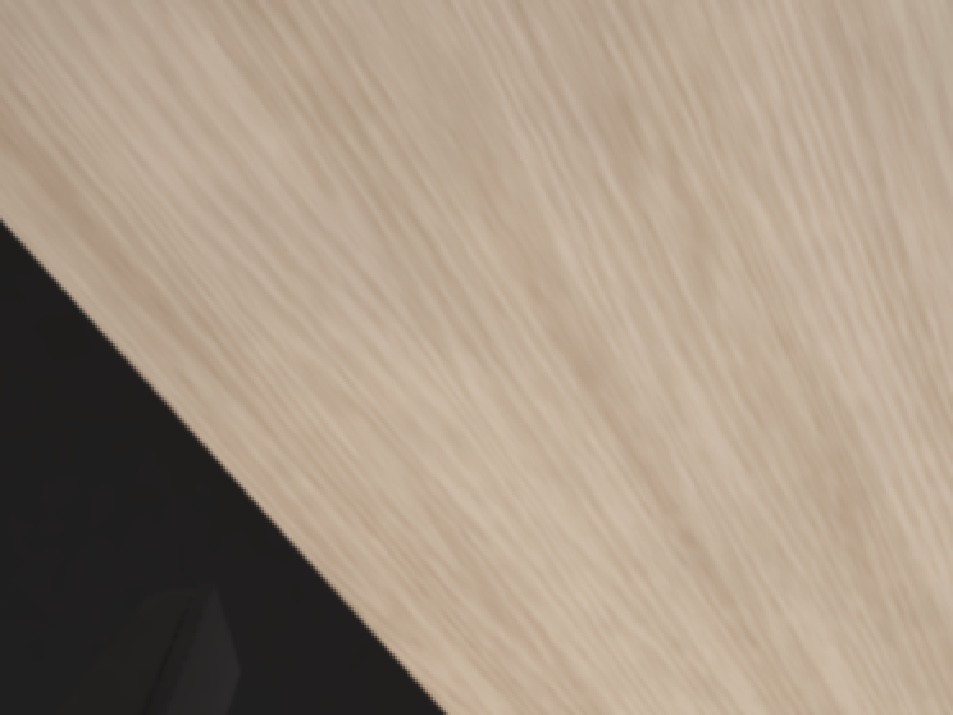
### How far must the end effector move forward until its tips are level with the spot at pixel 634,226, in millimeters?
Approximately 156 millimeters.

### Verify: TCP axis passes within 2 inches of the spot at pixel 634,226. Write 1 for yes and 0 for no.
0

